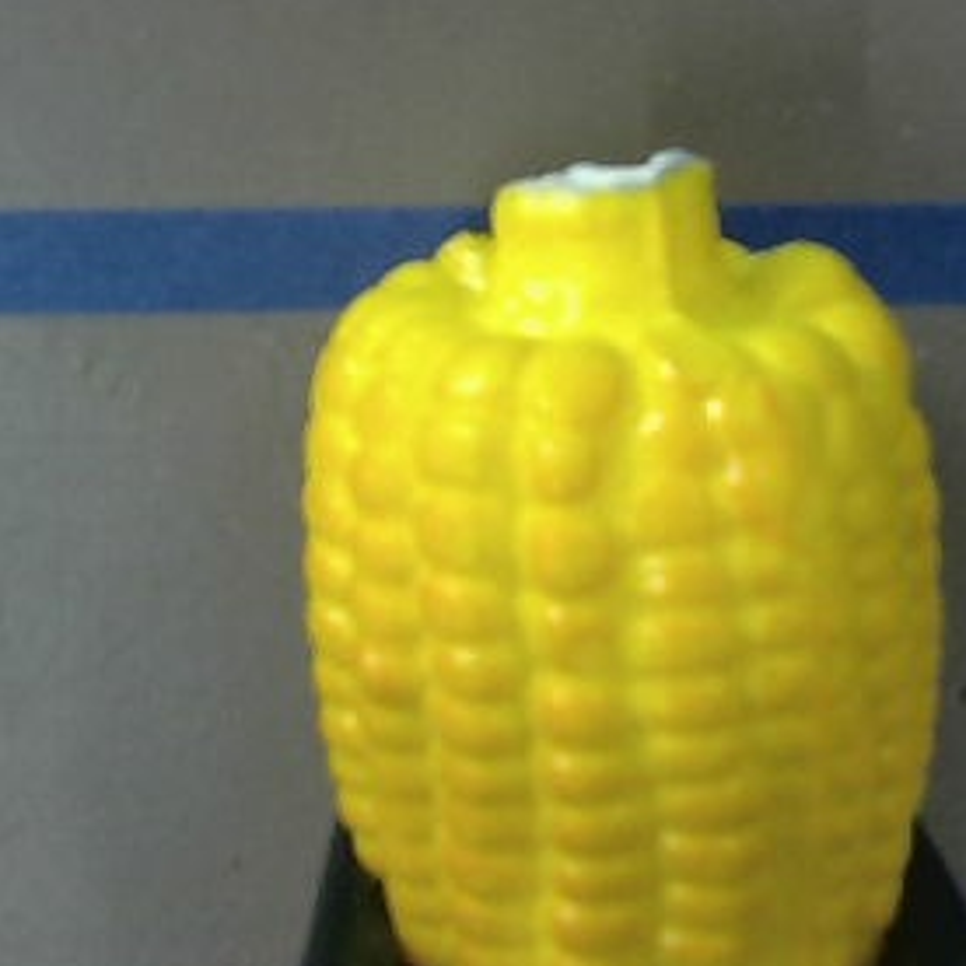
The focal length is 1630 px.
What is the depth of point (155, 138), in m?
0.146
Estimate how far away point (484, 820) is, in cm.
11.8
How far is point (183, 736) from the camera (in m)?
0.162
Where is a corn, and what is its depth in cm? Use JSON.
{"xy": [617, 491], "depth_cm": 11.0}
